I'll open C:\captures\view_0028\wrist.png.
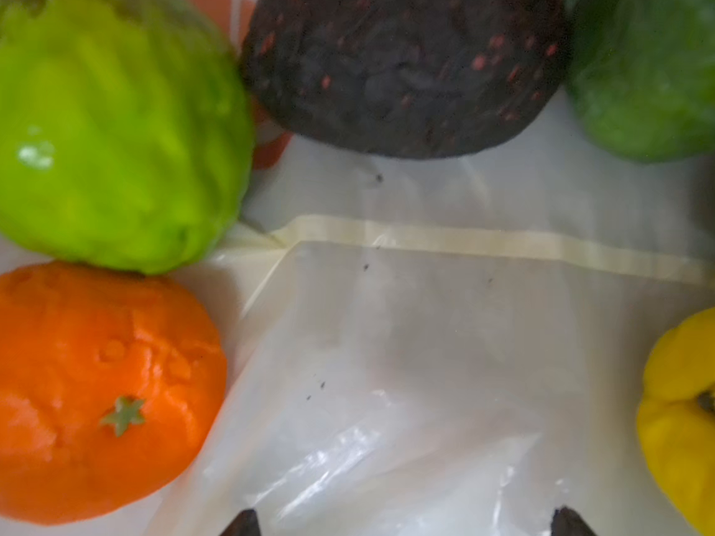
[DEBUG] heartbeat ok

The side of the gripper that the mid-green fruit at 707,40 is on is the right.
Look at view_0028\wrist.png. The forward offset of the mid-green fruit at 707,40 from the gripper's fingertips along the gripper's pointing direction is 32mm.
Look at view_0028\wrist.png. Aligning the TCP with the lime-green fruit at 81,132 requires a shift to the left.
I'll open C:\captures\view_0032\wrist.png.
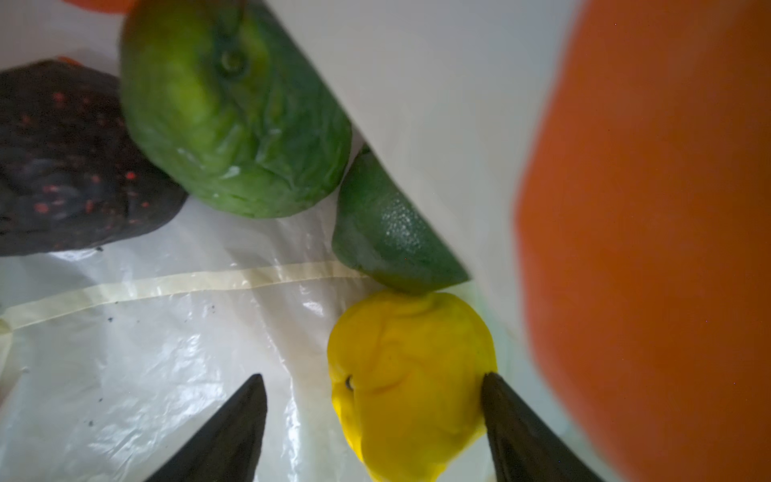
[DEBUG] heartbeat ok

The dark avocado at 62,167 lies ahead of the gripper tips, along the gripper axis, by 7mm.
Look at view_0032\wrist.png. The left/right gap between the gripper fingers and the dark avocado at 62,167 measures 78mm to the left.
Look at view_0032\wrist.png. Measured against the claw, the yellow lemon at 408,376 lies right.
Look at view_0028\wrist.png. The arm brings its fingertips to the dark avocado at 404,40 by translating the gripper 1mm to the left, 92mm up and 49mm forward.
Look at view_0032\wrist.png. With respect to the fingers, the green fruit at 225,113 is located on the left.
